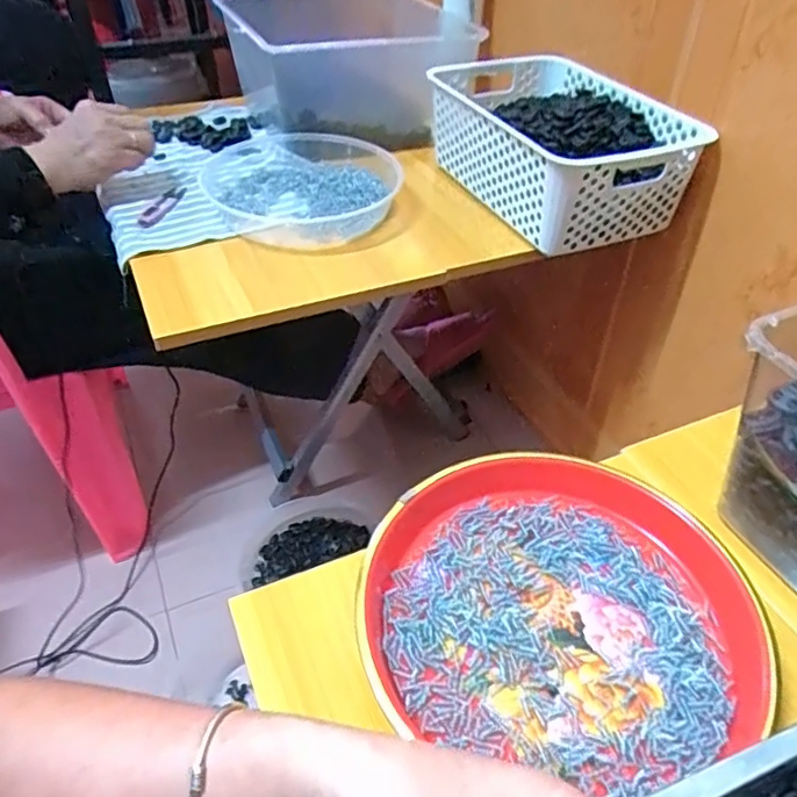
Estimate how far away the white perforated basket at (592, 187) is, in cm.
86.0
